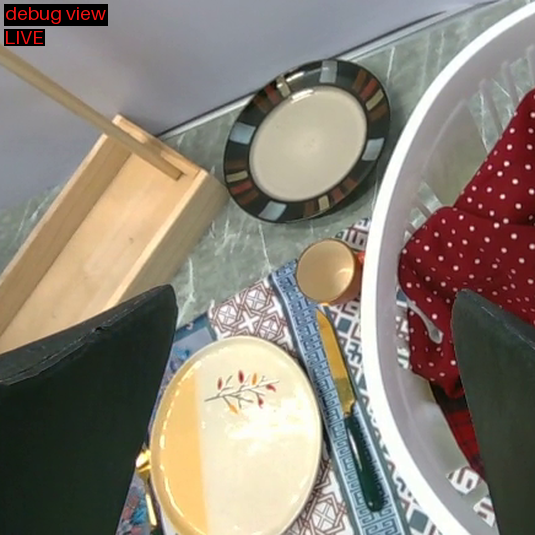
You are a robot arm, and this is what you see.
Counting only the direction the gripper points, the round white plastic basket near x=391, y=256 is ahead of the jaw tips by 0.132m.
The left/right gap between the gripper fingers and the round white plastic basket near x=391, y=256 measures 0.051m right.
